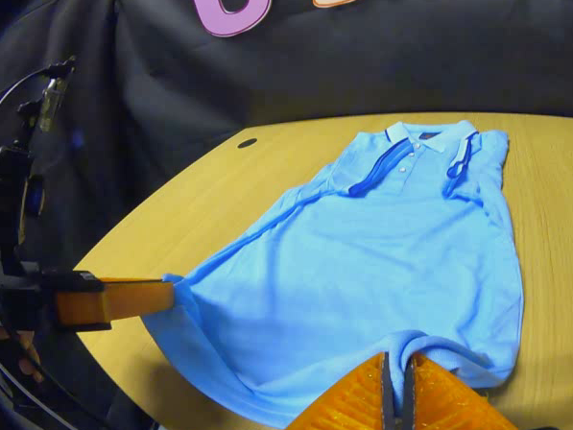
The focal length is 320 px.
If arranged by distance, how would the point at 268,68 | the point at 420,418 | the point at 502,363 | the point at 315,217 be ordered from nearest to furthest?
the point at 420,418
the point at 502,363
the point at 315,217
the point at 268,68

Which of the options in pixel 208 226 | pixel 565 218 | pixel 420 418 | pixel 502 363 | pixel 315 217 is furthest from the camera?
pixel 208 226

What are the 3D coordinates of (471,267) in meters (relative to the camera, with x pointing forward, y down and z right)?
(0.230, 0.053, 0.161)

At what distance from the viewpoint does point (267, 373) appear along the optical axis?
0.744ft

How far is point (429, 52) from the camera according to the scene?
485mm

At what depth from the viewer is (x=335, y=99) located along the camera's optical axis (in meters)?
0.681

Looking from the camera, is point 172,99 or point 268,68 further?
point 172,99

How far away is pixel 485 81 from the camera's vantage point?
1.521ft

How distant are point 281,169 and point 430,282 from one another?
0.379m

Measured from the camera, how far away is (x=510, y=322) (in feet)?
0.552

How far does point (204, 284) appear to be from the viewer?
1.166 feet

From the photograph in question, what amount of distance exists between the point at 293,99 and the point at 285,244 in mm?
530

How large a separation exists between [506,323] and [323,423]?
0.176 metres

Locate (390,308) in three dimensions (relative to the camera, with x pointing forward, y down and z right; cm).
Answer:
(23.5, 9.0, 8.3)

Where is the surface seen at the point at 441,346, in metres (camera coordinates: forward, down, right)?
(0.124, 0.075, 0.072)

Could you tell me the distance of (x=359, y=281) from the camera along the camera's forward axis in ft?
0.891

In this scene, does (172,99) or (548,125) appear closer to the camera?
(548,125)

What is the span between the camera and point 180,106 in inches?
33.35

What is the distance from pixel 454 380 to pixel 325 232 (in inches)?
10.38

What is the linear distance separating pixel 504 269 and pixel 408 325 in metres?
0.102

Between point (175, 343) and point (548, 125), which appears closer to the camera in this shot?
point (175, 343)

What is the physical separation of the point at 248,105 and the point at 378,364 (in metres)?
0.831

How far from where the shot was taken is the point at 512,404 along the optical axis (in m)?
0.121
